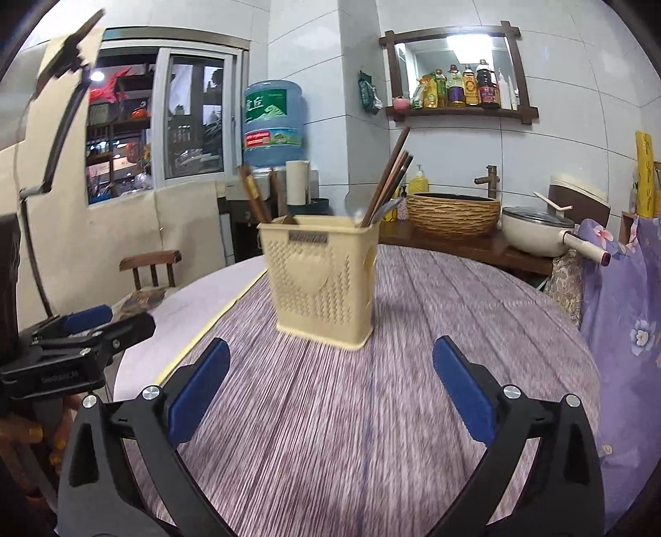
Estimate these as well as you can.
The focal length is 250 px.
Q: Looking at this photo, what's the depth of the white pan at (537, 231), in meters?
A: 0.557 m.
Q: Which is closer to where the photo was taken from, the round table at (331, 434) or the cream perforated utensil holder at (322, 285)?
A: The round table.
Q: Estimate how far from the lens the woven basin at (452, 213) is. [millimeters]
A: 754 mm.
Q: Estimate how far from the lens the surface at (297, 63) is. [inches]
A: 37.0 in.
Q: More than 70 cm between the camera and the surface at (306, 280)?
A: No.
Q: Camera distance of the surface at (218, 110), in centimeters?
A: 100.8 cm.
